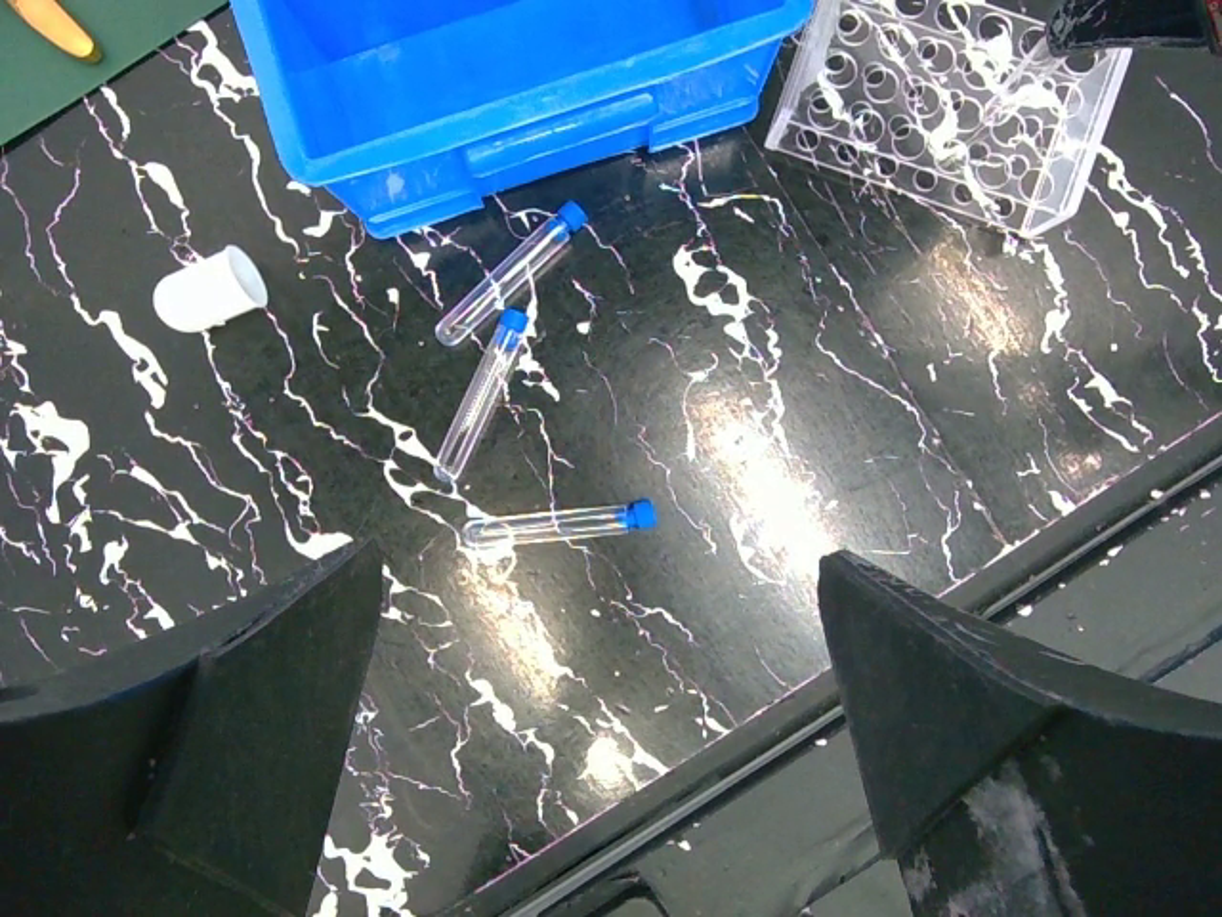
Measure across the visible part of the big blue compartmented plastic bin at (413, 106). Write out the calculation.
True size ≈ 20.3 cm
Edges: (268, 118), (749, 118)
Size in pixels = 749 - 268 = 481 px
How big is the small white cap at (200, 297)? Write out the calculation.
True size ≈ 4.6 cm
Edges: (160, 317), (257, 271)
Size in pixels = √((257 - 160)² + (317 - 271)²) = 107 px
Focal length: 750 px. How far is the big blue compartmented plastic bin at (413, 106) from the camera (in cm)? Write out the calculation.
Distance = focal length · true size / size in pixels = 750 · 20.3 / 481 = 31.7 cm
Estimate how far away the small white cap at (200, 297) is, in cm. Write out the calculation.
Distance = focal length · true size / size in pixels = 750 · 4.6 / 107 = 32.2 cm
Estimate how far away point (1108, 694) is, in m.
0.077
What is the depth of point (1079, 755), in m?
0.069
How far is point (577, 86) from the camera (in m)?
0.261
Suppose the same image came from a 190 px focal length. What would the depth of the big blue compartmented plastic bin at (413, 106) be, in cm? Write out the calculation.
Distance = focal length · true size / size in pixels = 190 · 20.3 / 481 = 8.0 cm
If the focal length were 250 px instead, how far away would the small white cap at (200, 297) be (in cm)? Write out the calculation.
Distance = focal length · true size / size in pixels = 250 · 4.6 / 107 = 10.7 cm
